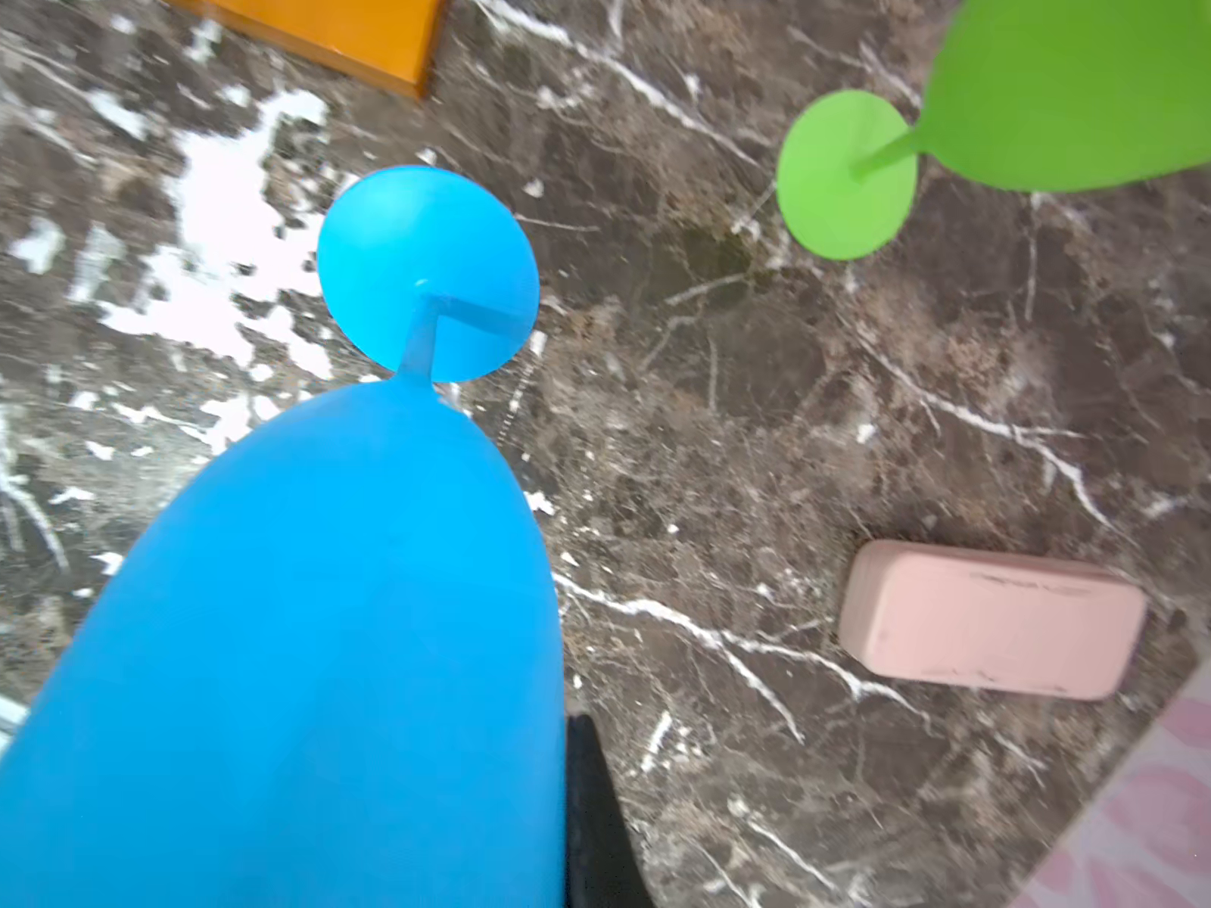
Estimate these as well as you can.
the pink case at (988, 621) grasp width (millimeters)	72
